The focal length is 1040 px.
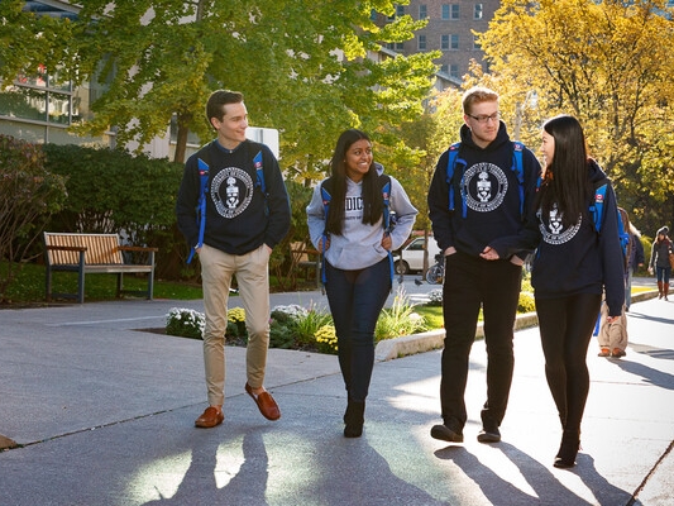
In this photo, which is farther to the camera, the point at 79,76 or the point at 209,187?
the point at 79,76

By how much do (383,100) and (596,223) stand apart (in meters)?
23.6

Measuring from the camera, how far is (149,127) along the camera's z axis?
19.6 m

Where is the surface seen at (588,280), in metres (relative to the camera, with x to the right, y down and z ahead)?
(1.29, 0.14, 5.33)

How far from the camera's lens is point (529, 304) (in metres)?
17.5

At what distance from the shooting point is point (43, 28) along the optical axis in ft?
53.5

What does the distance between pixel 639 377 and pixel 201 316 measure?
4.62m

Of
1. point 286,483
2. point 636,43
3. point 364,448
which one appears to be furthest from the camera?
point 636,43

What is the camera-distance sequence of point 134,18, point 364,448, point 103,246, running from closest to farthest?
point 364,448 → point 103,246 → point 134,18

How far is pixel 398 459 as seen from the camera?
18.0 ft

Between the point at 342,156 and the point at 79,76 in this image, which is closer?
the point at 342,156

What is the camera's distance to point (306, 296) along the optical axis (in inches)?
757

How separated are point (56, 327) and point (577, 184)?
287 inches

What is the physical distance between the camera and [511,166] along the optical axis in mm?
5755

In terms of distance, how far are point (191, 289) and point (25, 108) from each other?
22.7ft

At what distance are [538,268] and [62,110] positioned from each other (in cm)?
2079

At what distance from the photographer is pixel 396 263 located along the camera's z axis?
4127cm

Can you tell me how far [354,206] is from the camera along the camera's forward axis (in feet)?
20.4

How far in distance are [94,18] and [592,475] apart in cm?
2011

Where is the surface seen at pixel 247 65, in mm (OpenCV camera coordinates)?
(-1776, -3715, 20568)

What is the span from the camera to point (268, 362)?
949cm

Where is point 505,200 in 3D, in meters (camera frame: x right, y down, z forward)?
(0.93, -0.29, 5.73)

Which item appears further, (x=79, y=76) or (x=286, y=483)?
(x=79, y=76)
